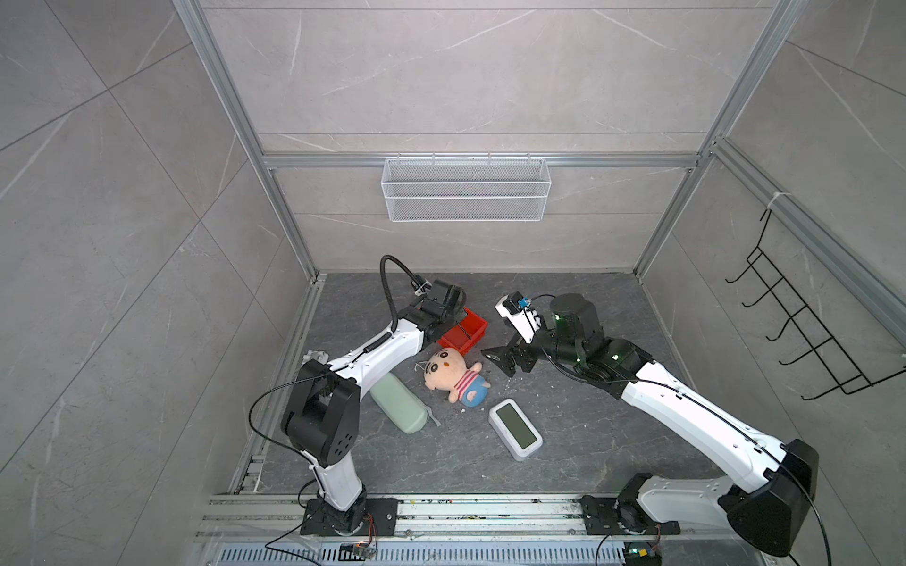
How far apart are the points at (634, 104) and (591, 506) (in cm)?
95.2
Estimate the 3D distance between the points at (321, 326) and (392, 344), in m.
0.62
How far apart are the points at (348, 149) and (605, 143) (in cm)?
68.9
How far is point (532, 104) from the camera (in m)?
0.84
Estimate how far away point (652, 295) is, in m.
1.23
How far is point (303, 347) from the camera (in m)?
1.04
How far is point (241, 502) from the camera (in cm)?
78.3
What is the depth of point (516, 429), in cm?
83.2
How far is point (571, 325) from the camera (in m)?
0.55
